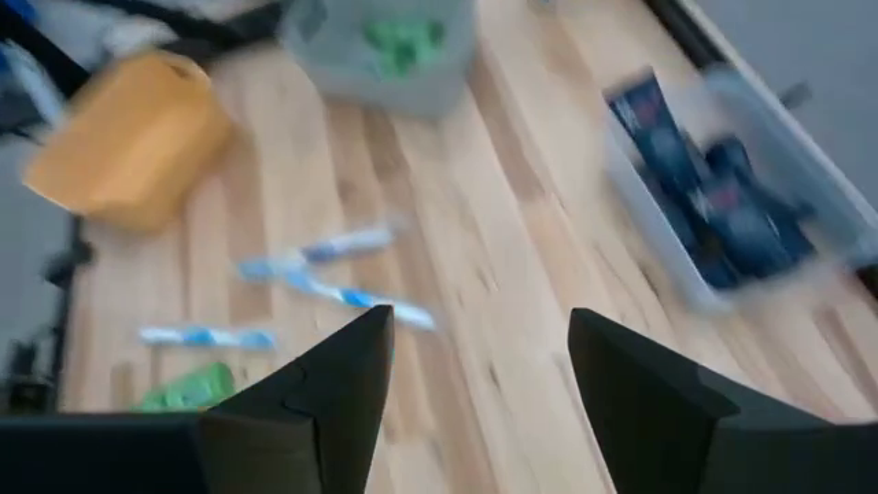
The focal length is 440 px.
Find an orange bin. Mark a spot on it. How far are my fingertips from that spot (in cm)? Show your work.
Where the fingertips would meet: at (482, 325), depth ≈ 10.9 cm
Orange bin: at (120, 163), depth ≈ 55.6 cm
Forward = object depth − fingertip depth = 55.6 − 10.9 = 44.7 cm
Right of the fingertips ≈ -41.6 cm
Down from the fingertips ≈ -12.8 cm
Straight-line distance = √(forward² + right² + down²) = √(44.7² + (-41.6)² + (-12.8)²) = 62.4 cm
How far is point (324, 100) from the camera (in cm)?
55.2
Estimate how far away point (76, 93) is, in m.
0.595
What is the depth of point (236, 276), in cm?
46.5
